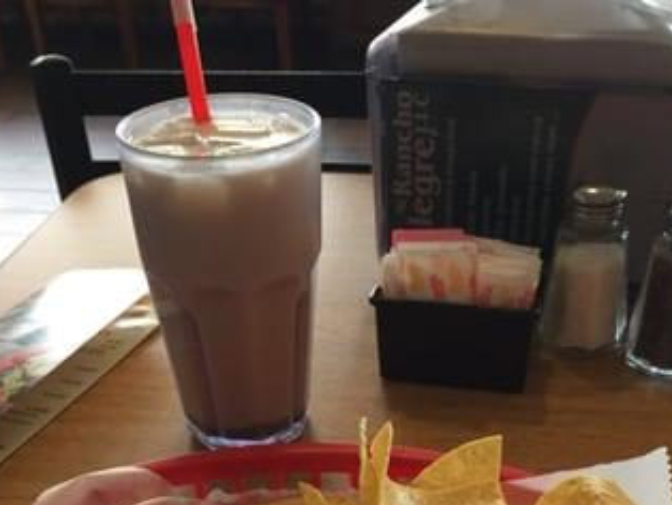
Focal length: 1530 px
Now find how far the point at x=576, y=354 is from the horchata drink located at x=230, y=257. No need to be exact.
approximately 199 mm
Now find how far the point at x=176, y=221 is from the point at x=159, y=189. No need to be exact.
approximately 15 mm
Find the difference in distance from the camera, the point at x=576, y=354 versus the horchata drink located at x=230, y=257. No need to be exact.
approximately 112 mm
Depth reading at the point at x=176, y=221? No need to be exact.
approximately 628 mm
